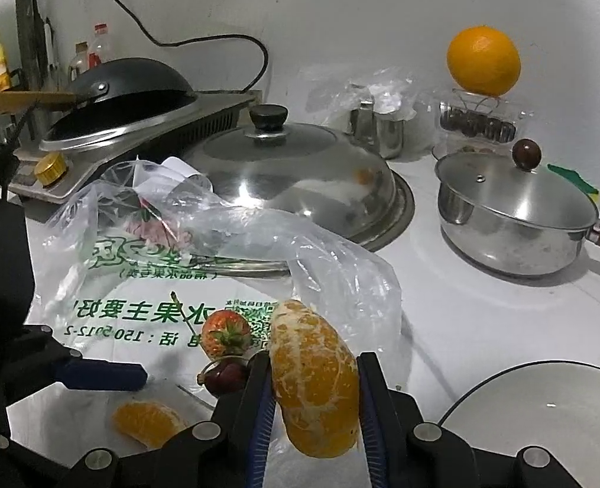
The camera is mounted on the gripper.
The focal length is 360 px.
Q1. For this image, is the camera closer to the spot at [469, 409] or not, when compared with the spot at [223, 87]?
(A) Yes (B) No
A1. A

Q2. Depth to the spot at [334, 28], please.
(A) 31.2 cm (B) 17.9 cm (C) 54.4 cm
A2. C

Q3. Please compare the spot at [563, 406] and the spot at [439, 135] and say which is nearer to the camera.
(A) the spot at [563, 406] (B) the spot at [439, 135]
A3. A

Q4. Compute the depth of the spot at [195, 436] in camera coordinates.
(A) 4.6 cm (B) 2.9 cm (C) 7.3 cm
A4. C

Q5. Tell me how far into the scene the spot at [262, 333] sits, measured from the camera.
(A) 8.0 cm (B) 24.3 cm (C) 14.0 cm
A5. B

